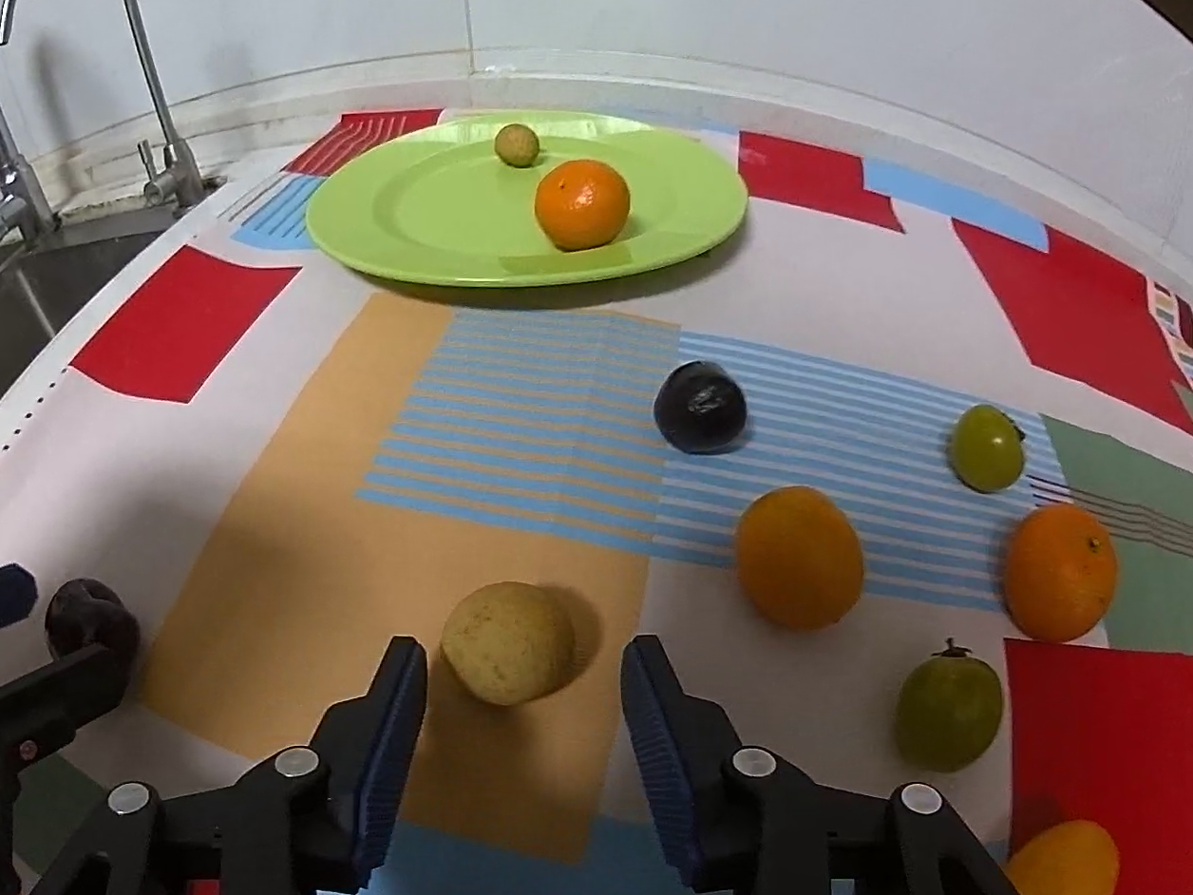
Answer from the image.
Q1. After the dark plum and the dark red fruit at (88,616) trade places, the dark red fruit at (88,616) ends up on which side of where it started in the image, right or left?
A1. Right.

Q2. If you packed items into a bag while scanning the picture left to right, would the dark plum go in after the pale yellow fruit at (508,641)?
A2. Yes.

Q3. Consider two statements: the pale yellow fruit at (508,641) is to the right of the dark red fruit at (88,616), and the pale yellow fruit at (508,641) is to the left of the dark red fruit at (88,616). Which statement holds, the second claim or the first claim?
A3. The first claim.

